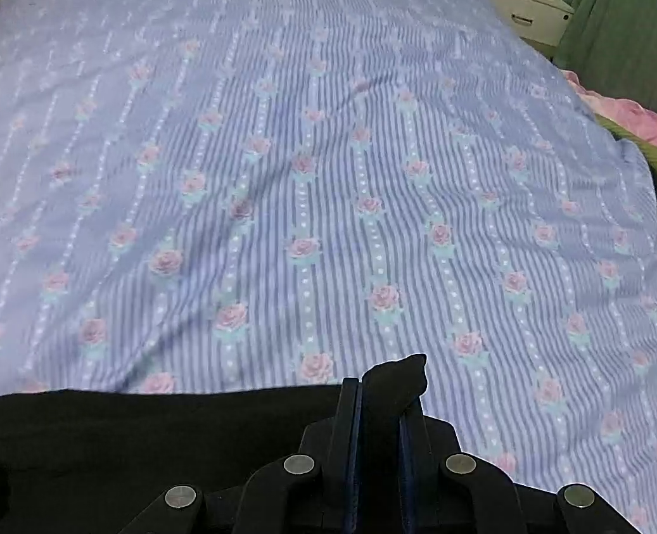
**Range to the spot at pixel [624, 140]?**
around 16.2in

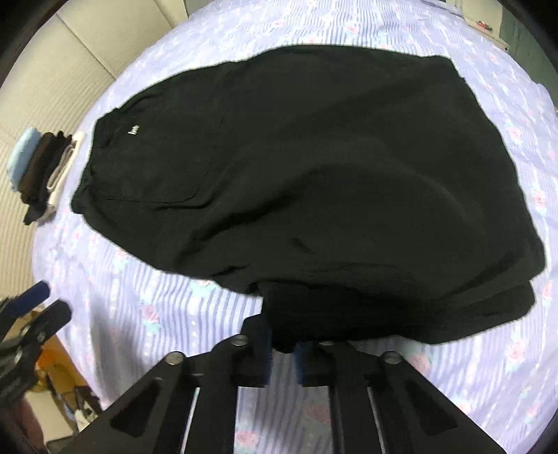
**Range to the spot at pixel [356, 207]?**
around 4.9in

